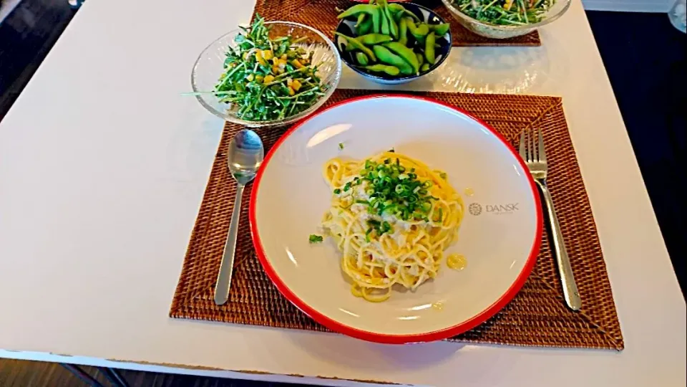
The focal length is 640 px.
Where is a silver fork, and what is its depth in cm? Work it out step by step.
Location: (557, 236)
Edges: (527, 131), (576, 309)
Span in the image = sqrt((576 - 527)**2 + (309 - 131)**2) = 185 px
True span ~ 18.3 cm
Distance = focal length * true span / span in the image = 640 * 18.3 / 185 = 63.3 cm
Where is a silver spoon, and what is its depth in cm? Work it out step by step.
Location: (243, 175)
Edges: (220, 304), (249, 130)
Span in the image = sqrt((249 - 220)**2 + (304 - 130)**2) = 176 px
True span ~ 18.6 cm
Distance = focal length * true span / span in the image = 640 * 18.6 / 176 = 67.6 cm
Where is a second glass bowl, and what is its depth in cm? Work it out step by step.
Location: (217, 59)
Edges: (191, 84), (338, 56)
Span in the image = sqrt((338 - 191)**2 + (84 - 56)**2) = 150 px
True span ~ 17.8 cm
Distance = focal length * true span / span in the image = 640 * 17.8 / 150 = 75.9 cm
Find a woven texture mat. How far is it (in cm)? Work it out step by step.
Location: (506, 325)
Edges: (187, 254), (595, 239)
Span in the image = sqrt((595 - 187)**2 + (254 - 239)**2) = 408 px
True span ~ 38.4 cm
Distance = focal length * true span / span in the image = 640 * 38.4 / 408 = 60.2 cm
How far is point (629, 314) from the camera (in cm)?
58.1
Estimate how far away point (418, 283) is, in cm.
57.7
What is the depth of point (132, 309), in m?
0.596
